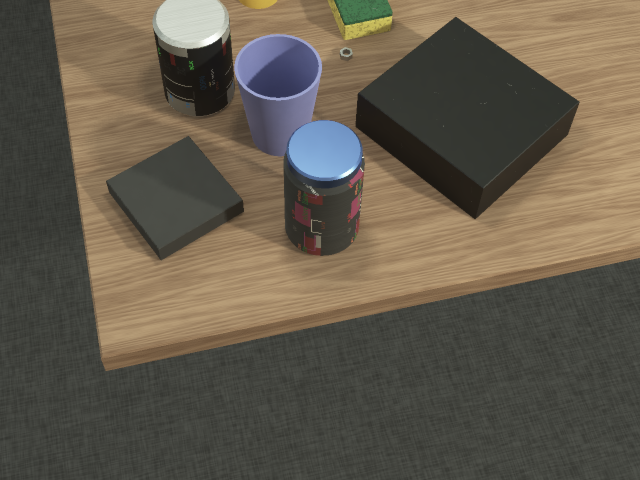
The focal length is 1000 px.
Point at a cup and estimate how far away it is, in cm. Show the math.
Location: (277, 78)
Opposite edges: (243, 103), (318, 83)
Size in pixels = √((318 − 243)² + (103 − 83)²) = 78 px
Actual size ≈ 7.6 cm
Depth = focal length × actual size / size in pixels = 1000 × 7.6 / 78 = 97.4 cm
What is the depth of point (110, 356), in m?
0.90
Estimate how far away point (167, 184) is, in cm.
97.2
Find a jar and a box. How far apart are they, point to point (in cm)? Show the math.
Jar: pixel (323, 187), depth ≈ 86.0 cm
Box: pixel (175, 197), depth ≈ 96.4 cm
Gap in the image plane ≈ 14.2 cm
Depth gap = 96.4 − 86.0 = 10.4 cm
Total distance = √(gap in the image plane² + depth gap²) = √(14.2² + 10.4²) = 17.6 cm
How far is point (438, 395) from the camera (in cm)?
176.5
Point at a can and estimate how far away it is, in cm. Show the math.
Location: (195, 55)
Opposite edges: (159, 60), (231, 54)
Size in pixels = √((231 − 159)² + (60 − 54)²) = 72 px
Actual size ≈ 7.0 cm
Depth = focal length × actual size / size in pixels = 1000 × 7.0 / 72 = 97.2 cm
